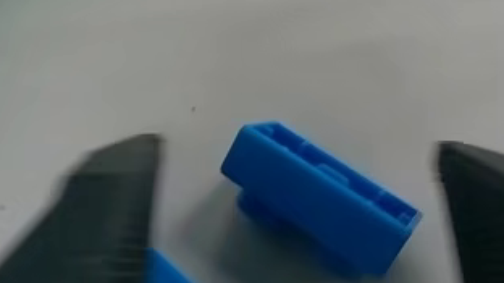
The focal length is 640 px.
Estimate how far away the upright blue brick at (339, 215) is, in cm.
10.6
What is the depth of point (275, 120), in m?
0.124
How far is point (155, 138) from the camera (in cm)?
12.1
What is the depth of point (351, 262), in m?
0.103
